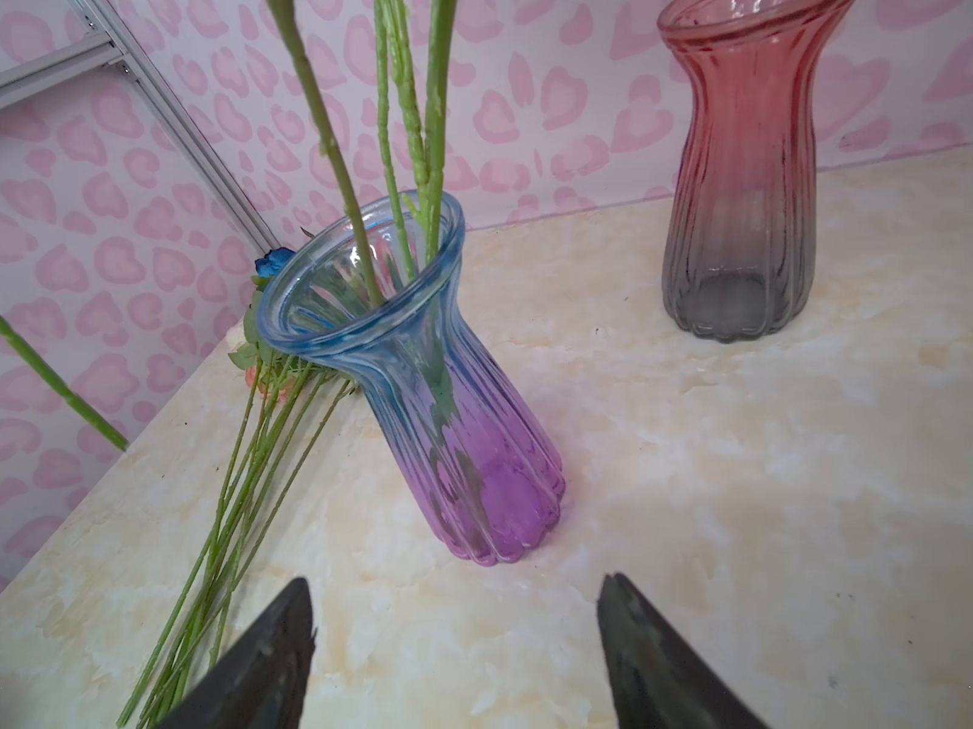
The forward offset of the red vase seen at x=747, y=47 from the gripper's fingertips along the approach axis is 189 mm.
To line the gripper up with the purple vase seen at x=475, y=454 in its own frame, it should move 14 mm to the right and 52 mm down.
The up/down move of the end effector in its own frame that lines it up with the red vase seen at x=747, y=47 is 130 mm up.
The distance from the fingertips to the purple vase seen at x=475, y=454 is 129 mm.
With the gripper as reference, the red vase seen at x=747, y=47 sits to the right.
